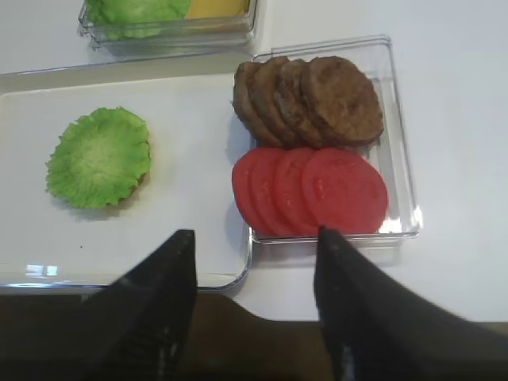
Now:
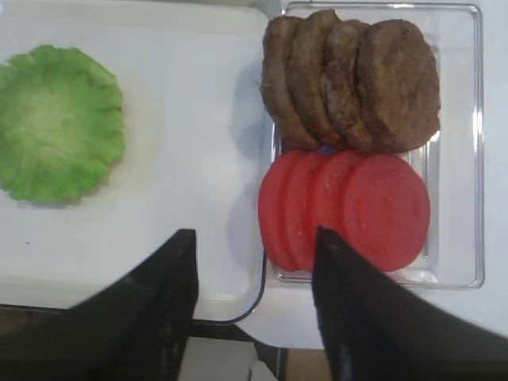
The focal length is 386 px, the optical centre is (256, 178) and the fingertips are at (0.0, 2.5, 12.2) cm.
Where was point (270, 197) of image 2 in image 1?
[241, 179]
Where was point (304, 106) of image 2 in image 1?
[263, 111]
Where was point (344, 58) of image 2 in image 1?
[288, 79]
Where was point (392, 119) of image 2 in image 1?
[330, 116]
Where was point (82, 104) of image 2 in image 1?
[123, 142]
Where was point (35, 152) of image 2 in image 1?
[89, 177]
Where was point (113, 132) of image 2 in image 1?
[142, 158]
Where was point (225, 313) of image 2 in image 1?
[221, 282]
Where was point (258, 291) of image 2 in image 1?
[245, 260]
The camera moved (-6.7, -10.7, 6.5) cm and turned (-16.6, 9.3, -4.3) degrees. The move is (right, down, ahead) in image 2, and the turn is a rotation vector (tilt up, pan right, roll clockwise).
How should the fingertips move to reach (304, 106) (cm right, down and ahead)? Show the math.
Same point in image 1: (263, 111)
Lens distortion: small
Without the rotation = (263, 111) rotated by (16.6, -9.3, 4.3) degrees = (207, -17)
Shift in y = -17 - 106 = -123 px
Pixels from centre = -17 - 178 = -195 px
Depth = (focal length * move down - pixels from centre * move ahead) / shift = (386 * (-10.7) - (-195) * 6.5) / (-123) = (-4130.2 - (-1267.5)) / (-123) = -2862.7 / (-123) = 23.3 cm
Right of the camera = (x - centre x) * depth / focal length = (304 - 256) * 23.3 / 386 = 2.9 cm
Down from the camera = (y - centre y) * depth / focal length = (106 - 178) * 23.3 / 386 = -4.3 cm
From the fingertips = (right, down, depth) - fingertips = (2.9, -4.3, 23.3) - (0.0, 2.5, 12.2) = (2.9, -6.8, 11.1) cm
Between the fingers? no
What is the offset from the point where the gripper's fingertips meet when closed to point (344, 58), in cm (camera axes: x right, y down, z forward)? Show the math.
Same point in image 1: (288, 79)
Lens distortion: small
Without the rotation = (288, 79) rotated by (16.6, -9.3, 4.3) degrees = (238, -53)
Shift in y = -53 - 58 = -111 px
Pixels from centre = -53 - 178 = -231 px
Depth = (focal length * move down - pixels from centre * move ahead) / shift = (386 * (-10.7) - (-231) * 6.5) / (-111) = (-4130.2 - (-1501.5)) / (-111) = -2628.7 / (-111) = 23.7 cm
Right of the camera = (x - centre x) * depth / focal length = (344 - 256) * 23.7 / 386 = 5.4 cm
Down from the camera = (y - centre y) * depth / focal length = (58 - 178) * 23.7 / 386 = -7.4 cm
From the fingertips = (right, down, depth) - fingertips = (5.4, -7.4, 23.7) - (0.0, 2.5, 12.2) = (5.4, -9.9, 11.5) cm
Between the fingers? no
